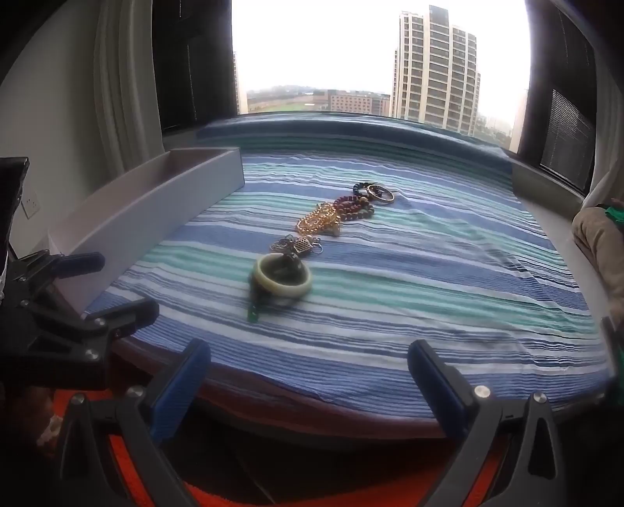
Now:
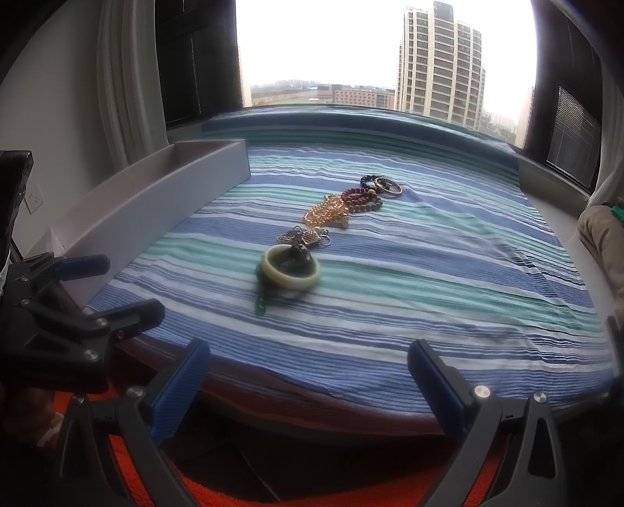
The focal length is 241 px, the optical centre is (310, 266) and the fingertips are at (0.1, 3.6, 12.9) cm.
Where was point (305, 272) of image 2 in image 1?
[297, 280]
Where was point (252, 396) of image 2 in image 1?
[245, 400]
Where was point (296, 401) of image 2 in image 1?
[288, 406]
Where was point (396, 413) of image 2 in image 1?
[386, 417]
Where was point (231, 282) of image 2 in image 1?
[225, 290]
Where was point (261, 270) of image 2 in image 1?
[254, 278]
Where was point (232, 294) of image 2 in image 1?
[226, 301]
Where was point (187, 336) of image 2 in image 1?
[183, 342]
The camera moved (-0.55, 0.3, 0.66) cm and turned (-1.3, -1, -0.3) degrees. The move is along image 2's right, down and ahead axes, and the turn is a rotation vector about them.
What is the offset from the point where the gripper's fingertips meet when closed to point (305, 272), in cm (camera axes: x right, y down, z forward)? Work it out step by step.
In image 1: (297, 280)
Lens distortion: small
With the camera's turn undone = (297, 280) rotated by (1.3, 1, 0.3) degrees = (301, 274)
Shift in x = 301 - 305 = -4 px, too small to triangulate
Depth by eye: about 29.7 cm
Right of the camera = (x - centre x) * depth / focal length = (305 - 310) * 29.7 / 241 = -0.6 cm
Down from the camera = (y - centre y) * depth / focal length = (272 - 266) * 29.7 / 241 = 0.7 cm
Offset = (right, down, depth) - fingertips = (-0.6, 0.7, 29.7) - (0.1, 3.6, 12.9) = (-0.7, -2.9, 16.8) cm
If I closed now, would that point be between the fingertips? no
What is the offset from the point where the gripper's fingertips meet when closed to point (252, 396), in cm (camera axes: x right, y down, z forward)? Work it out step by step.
In image 1: (245, 400)
Lens distortion: too large to triangulate
Depth by eye: about 20.7 cm
Right of the camera: about -5.7 cm
Down from the camera: about 12.8 cm
Offset = (right, down, depth) - fingertips = (-5.7, 12.8, 20.7) - (0.1, 3.6, 12.9) = (-5.8, 9.2, 7.8) cm
If I closed now, would that point be between the fingertips? no
